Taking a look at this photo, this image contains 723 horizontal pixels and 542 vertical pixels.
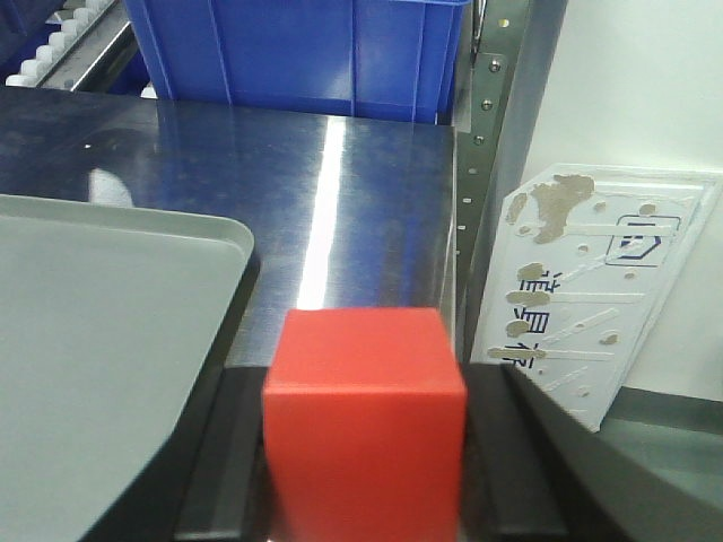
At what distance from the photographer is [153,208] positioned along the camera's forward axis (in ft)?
1.50

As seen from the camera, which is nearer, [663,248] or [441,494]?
[441,494]

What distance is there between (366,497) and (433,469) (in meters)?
0.01

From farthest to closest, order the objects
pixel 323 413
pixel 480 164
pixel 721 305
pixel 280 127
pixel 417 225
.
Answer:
pixel 721 305 → pixel 480 164 → pixel 280 127 → pixel 417 225 → pixel 323 413

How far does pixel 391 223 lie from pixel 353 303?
0.309ft

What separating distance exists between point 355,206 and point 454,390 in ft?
1.25

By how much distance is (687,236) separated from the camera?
0.86 meters

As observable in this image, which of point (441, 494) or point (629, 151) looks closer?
point (441, 494)

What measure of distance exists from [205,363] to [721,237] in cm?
84.3

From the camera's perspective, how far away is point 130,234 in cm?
42.1

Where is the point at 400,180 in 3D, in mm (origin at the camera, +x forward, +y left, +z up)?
(494, -35, 63)

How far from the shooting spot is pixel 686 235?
85.9cm

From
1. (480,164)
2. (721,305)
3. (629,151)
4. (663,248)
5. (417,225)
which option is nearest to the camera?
(417,225)

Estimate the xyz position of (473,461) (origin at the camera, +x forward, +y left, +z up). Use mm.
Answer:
(86, -17, -32)

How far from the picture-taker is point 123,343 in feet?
1.13

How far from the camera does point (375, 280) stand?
39.7 cm

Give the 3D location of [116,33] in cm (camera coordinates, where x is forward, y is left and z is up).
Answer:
(71.1, 30.7, 27.5)

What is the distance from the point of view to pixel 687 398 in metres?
1.10

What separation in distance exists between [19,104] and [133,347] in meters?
0.38

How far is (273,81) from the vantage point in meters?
0.58

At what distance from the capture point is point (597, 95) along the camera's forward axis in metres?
0.74

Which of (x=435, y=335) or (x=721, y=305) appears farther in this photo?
(x=721, y=305)

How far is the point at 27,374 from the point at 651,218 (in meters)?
0.82
